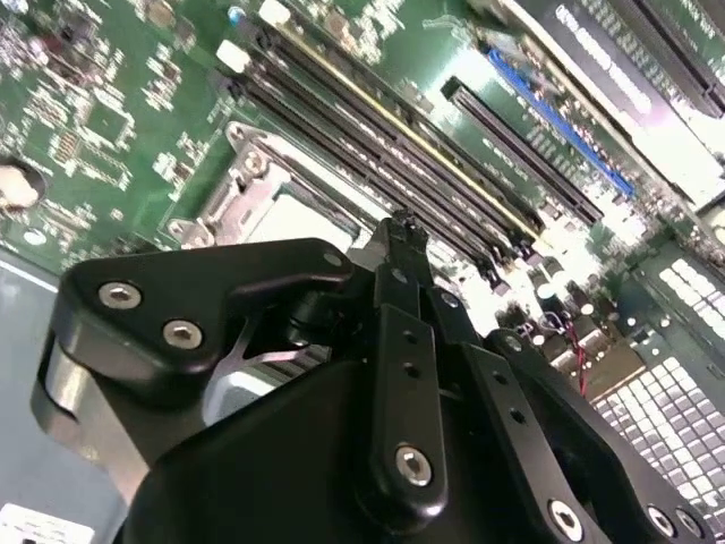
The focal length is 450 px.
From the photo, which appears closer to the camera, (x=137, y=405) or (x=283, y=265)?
(x=137, y=405)

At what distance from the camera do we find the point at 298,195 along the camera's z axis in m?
0.197

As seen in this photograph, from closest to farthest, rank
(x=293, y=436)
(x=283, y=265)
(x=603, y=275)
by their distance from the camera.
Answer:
(x=293, y=436) < (x=283, y=265) < (x=603, y=275)

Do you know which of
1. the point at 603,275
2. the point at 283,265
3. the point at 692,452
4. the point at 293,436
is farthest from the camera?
the point at 603,275

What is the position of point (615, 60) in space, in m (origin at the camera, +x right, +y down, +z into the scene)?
(0.062, -0.051, 0.108)

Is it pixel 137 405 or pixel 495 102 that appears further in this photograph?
pixel 495 102

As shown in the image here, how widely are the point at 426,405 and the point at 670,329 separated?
0.615 feet

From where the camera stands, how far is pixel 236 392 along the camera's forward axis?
0.827 feet

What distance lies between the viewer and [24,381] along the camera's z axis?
0.603 feet

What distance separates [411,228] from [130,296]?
0.101 m

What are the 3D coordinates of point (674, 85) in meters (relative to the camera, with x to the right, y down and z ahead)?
(0.121, -0.071, 0.171)

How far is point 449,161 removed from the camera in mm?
191

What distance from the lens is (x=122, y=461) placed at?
0.225 ft

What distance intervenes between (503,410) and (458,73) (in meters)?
0.138

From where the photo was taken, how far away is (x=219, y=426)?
67 mm

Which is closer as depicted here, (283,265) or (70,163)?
(283,265)

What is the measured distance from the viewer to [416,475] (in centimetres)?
6.3

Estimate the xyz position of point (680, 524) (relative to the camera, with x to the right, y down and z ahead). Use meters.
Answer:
(0.056, 0.044, 0.077)

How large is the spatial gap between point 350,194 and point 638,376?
163mm

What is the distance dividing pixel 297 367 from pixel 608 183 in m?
0.184

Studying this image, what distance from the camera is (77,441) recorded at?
3.13 inches

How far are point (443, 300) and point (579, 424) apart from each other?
46mm

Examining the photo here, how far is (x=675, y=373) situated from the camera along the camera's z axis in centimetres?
20.0
